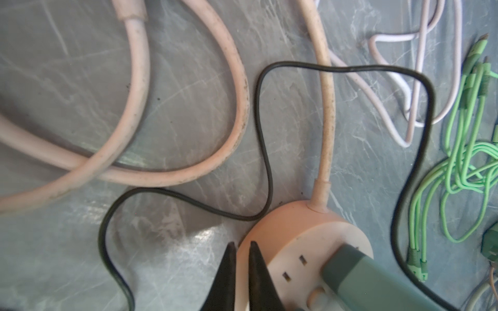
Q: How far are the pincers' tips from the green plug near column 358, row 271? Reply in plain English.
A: 6.0 cm, roughly.
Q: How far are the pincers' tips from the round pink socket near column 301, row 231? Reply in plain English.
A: Looks like 3.5 cm.
